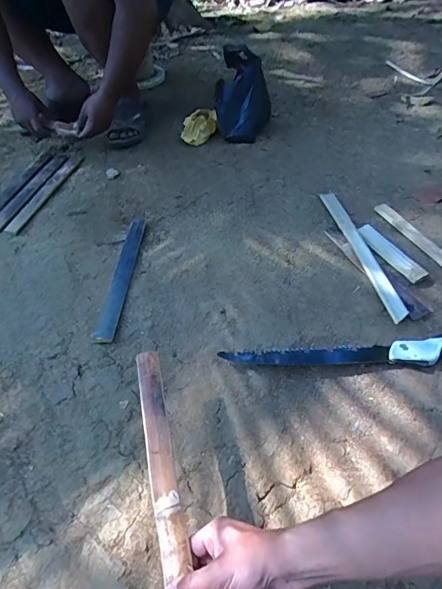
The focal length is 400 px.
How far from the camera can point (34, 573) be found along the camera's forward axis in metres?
0.518

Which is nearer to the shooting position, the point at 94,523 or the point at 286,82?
the point at 94,523

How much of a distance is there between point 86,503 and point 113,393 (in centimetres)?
16.6

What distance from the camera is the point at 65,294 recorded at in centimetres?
82.6

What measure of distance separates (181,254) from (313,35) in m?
1.516

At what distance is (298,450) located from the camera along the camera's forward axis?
0.598m

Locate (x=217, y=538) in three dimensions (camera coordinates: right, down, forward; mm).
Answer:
(-3, 254, 411)

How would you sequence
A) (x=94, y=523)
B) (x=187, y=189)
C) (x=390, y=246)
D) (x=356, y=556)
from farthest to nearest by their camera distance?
1. (x=187, y=189)
2. (x=390, y=246)
3. (x=94, y=523)
4. (x=356, y=556)

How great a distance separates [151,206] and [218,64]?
0.877 meters

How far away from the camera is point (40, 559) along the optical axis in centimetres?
52.7

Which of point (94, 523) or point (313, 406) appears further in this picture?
point (313, 406)

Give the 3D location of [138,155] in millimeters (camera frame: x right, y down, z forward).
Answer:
(-248, -420, 1198)

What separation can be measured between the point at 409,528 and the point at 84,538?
423mm

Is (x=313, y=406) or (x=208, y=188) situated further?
(x=208, y=188)

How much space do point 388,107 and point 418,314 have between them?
85.2 centimetres

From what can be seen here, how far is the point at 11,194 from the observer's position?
42.71 inches

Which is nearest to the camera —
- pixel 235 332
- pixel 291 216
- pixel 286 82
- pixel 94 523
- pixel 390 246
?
pixel 94 523

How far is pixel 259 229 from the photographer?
91.8cm

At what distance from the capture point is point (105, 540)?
53.5cm

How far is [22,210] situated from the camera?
3.380 feet

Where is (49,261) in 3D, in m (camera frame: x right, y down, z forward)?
(-0.386, -0.074, 0.894)

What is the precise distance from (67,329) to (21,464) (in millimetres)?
248

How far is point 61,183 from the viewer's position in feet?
3.661
